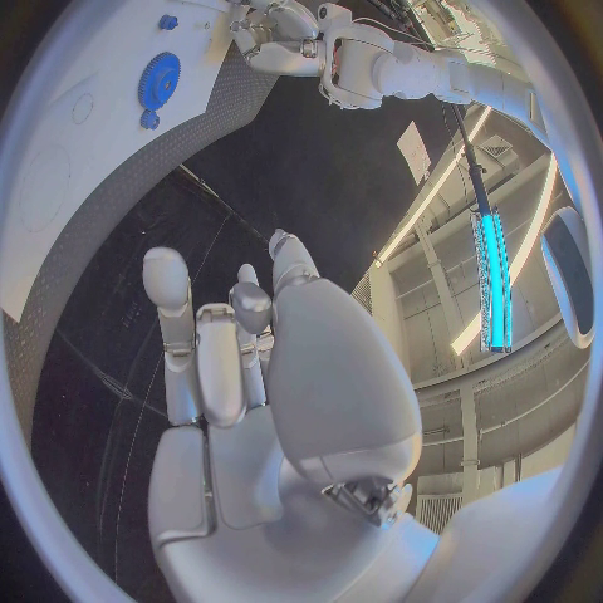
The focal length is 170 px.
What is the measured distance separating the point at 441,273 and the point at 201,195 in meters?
2.818

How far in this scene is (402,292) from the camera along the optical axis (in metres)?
3.156

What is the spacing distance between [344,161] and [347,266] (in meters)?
0.548

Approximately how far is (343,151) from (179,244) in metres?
0.907

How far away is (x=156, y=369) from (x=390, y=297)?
124.54 inches

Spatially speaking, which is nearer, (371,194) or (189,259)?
(189,259)

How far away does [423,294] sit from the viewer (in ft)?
8.745

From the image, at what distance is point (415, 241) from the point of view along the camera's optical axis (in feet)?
9.258

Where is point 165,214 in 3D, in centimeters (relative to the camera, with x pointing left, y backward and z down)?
(59.2, -59.5, -31.5)

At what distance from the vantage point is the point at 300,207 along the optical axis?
2.939 feet

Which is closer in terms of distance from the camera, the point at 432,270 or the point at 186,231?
the point at 186,231

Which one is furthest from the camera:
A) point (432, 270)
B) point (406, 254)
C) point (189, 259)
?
point (406, 254)

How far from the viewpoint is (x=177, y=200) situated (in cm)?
64.0

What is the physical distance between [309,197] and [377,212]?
1.497ft

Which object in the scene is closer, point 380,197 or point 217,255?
point 217,255

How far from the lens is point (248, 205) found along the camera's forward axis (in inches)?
33.18

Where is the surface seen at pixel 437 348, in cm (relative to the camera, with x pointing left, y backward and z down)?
(-218.4, -202.9, 58.9)

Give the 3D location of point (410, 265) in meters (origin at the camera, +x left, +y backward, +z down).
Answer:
(-2.337, -2.978, -0.577)

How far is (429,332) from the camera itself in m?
2.299

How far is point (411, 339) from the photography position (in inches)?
102.35

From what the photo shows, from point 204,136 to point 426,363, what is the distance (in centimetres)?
310.5

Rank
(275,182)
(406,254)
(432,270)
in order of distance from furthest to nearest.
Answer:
(406,254), (432,270), (275,182)

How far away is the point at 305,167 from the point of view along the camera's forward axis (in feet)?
2.593
